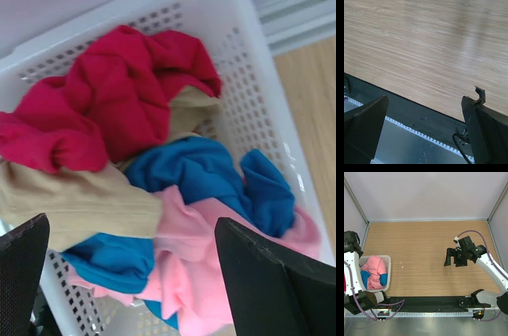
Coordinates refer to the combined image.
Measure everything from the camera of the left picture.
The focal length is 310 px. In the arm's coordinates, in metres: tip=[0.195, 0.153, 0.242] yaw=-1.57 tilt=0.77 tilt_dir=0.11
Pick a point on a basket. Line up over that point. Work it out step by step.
Basket: pixel (234, 69)
Where the gripper would land: (144, 206)
Offset right in the image: about 0.076 m
Offset up in the image: about 0.112 m
Image right, in the arm's axes = (cos(yaw), sin(yaw)) = (cos(-1.57), sin(-1.57)) = (0.001, -1.000)
Image up, in the arm's axes = (-sin(yaw), cos(yaw)) = (1.000, 0.001)
Move = offset right * image right + offset up * image up = 0.076 * (0.001, -1.000) + 0.112 * (1.000, 0.001) = (0.112, -0.076) m
Goal = tip + move = (0.195, 0.153) + (0.112, -0.076) = (0.307, 0.077) m
Distance to move = sqrt(0.112^2 + (-0.076)^2) = 0.135 m
Lined up before the move (within 0.02 m)? 0.135 >= 0.02, so no
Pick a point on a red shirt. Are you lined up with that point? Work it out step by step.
Red shirt: pixel (109, 100)
Where the gripper would land: (144, 206)
Offset right in the image: about -0.034 m
Offset up in the image: about 0.078 m
Image right, in the arm's axes = (cos(yaw), sin(yaw)) = (cos(-1.57), sin(-1.57)) = (0.001, -1.000)
Image up, in the arm's axes = (-sin(yaw), cos(yaw)) = (1.000, 0.001)
Move = offset right * image right + offset up * image up = -0.034 * (0.001, -1.000) + 0.078 * (1.000, 0.001) = (0.078, 0.034) m
Goal = tip + move = (0.195, 0.153) + (0.078, 0.034) = (0.273, 0.187) m
Distance to move = sqrt(0.078^2 + 0.034^2) = 0.085 m
Lined up (within 0.02 m)? 0.085 >= 0.02, so no
